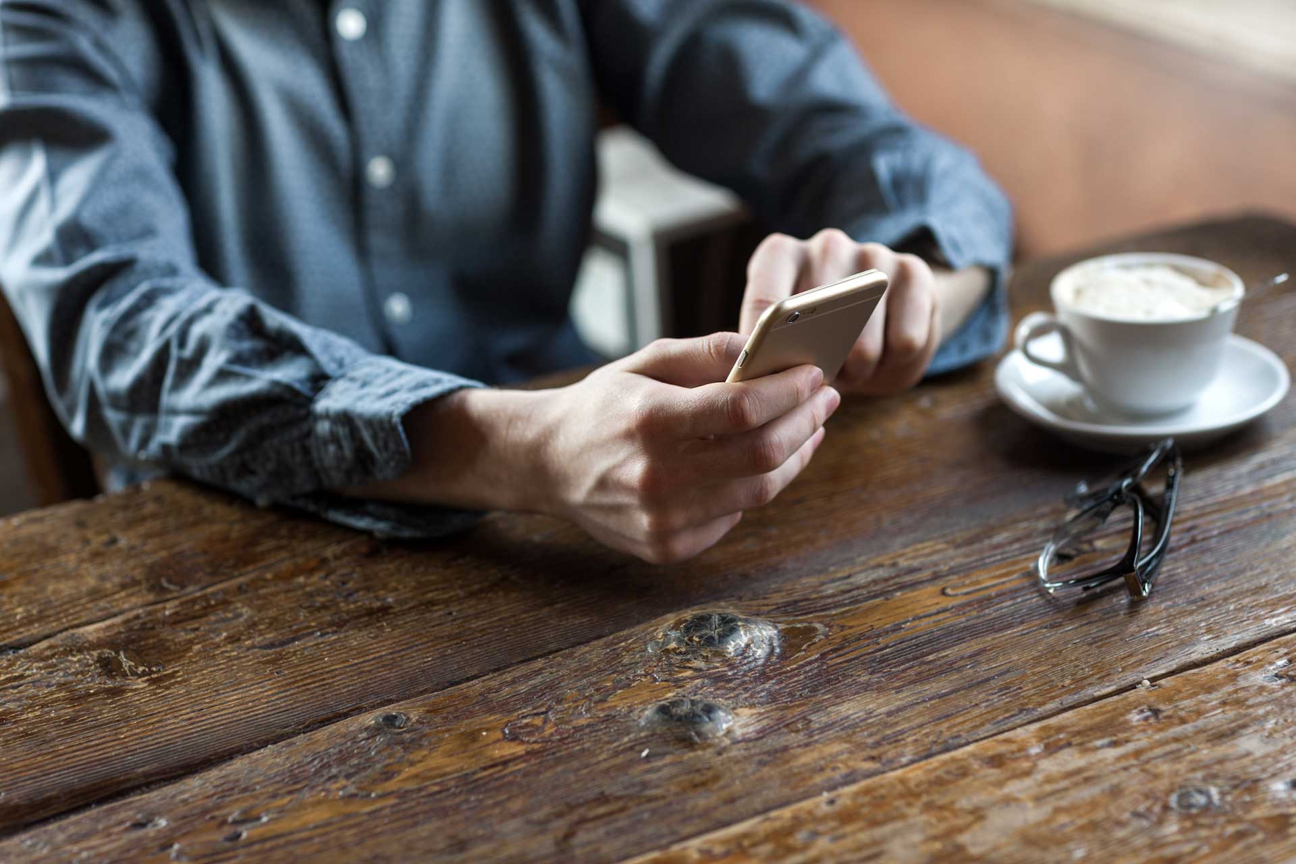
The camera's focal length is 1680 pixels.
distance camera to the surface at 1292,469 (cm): 90.5
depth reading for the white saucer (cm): 92.5
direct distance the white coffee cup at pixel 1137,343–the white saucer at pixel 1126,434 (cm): 5.0
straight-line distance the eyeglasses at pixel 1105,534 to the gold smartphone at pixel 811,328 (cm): 20.0
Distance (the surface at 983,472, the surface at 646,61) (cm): 50.5
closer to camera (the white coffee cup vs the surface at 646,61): white coffee cup
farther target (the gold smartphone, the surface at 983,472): surface at 983,472
